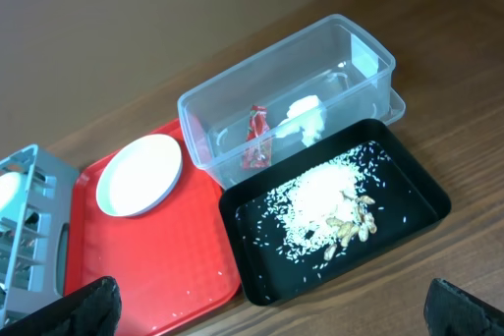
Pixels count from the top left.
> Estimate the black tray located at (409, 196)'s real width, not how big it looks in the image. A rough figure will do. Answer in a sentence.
The true width of the black tray located at (409, 196) is 18 cm.
